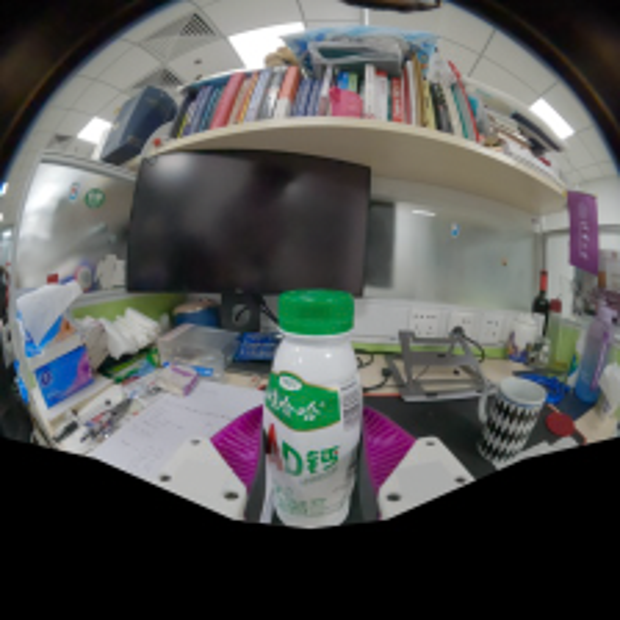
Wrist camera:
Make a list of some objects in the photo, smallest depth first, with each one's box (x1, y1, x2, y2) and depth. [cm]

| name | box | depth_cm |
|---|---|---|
| white paper sheet | [89, 382, 263, 482] | 19.4 |
| gray metal laptop stand | [385, 332, 490, 401] | 41.4 |
| clear plastic container | [158, 324, 238, 382] | 41.8 |
| black computer monitor | [127, 149, 371, 296] | 47.2 |

